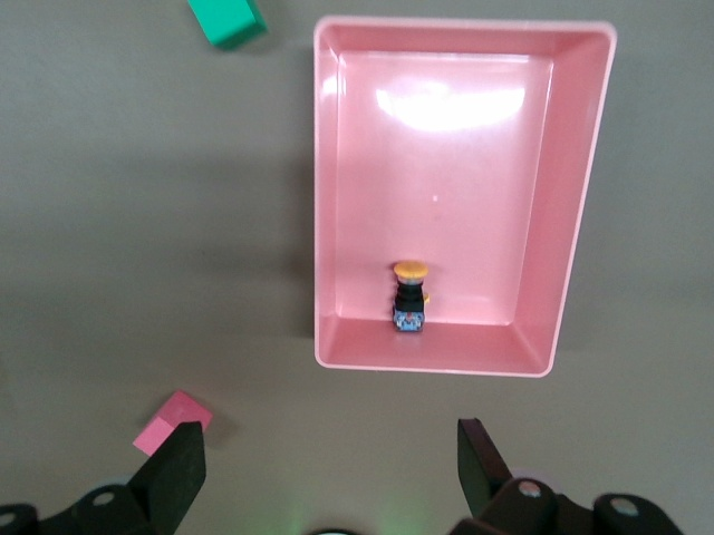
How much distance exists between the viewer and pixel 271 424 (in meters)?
0.595

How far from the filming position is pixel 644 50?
424 mm

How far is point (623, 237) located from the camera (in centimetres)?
48.5

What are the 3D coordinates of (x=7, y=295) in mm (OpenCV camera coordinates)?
(-455, 34, 551)

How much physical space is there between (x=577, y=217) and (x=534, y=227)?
0.086m

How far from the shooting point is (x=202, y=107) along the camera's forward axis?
46.4 centimetres

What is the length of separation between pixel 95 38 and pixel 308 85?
227 millimetres

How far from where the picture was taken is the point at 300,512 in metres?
0.647

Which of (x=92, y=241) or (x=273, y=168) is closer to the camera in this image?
(x=273, y=168)

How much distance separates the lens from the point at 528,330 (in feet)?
1.591

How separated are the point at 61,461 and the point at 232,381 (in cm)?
31.5

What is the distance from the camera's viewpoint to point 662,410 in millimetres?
556

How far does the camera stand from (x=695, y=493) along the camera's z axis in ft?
1.954

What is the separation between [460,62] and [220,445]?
578 mm

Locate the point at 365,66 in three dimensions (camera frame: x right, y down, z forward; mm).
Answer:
(6, -209, 442)

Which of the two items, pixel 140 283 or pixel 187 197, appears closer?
pixel 187 197

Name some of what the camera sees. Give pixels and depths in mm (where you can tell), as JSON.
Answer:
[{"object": "button", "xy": [409, 298], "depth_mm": 496}, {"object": "pink cube", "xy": [171, 426]}, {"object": "green cube", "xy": [229, 19], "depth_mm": 394}]

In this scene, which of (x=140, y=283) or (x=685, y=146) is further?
(x=140, y=283)
